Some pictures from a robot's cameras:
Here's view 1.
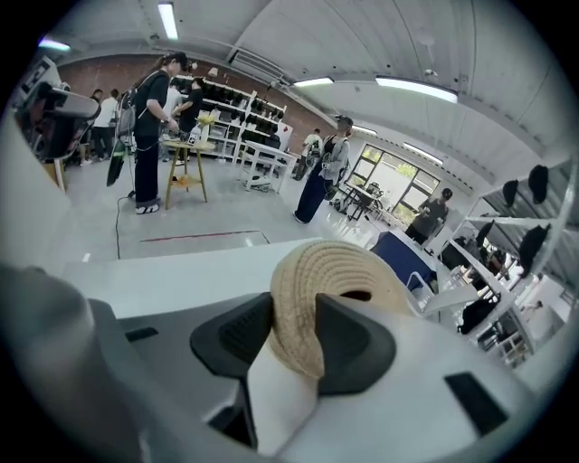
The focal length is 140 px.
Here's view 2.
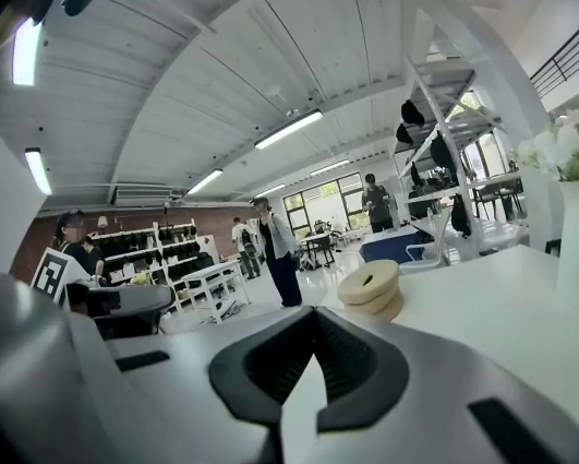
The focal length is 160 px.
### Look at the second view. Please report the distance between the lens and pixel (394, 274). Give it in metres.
About 0.35 metres

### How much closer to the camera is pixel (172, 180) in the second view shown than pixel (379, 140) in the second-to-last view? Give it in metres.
0.81 metres

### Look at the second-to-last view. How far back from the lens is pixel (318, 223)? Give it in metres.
About 2.32 metres

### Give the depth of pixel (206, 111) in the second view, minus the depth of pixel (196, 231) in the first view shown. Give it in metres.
0.72 metres

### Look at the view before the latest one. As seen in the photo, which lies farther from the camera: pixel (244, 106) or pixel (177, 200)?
Pixel (244, 106)

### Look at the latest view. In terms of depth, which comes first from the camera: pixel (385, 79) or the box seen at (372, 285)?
The box seen at (372, 285)

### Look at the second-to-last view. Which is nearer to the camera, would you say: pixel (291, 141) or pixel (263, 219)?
Pixel (263, 219)

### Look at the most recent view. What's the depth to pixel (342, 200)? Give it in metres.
About 4.22 metres

